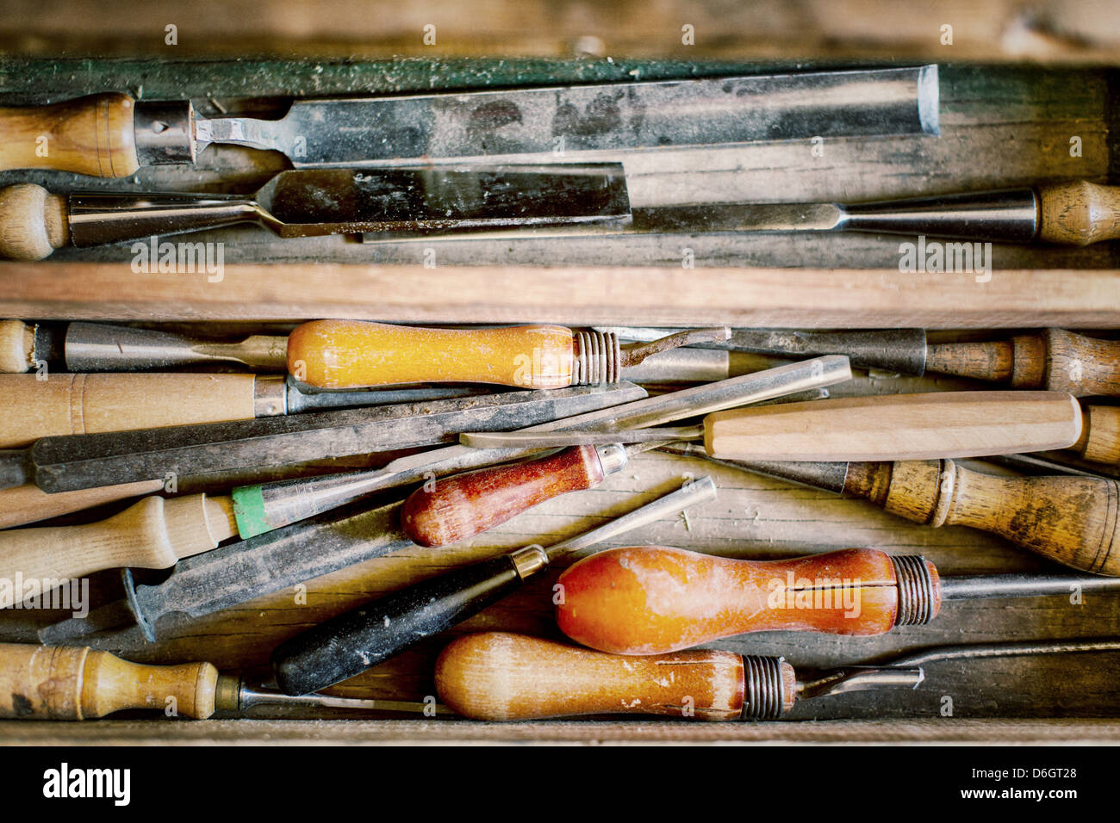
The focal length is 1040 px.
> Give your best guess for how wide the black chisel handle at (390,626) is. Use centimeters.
Maybe 1.8 centimeters.
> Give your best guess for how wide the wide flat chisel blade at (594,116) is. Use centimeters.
Maybe 2.3 centimeters.
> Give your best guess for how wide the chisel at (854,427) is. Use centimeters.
Maybe 1.9 centimeters.
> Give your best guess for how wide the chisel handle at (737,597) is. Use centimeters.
Maybe 2.4 centimeters.
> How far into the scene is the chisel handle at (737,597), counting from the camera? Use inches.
Approximately 13.3 inches.
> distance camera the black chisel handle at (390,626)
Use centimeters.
Roughly 33.7 centimeters.
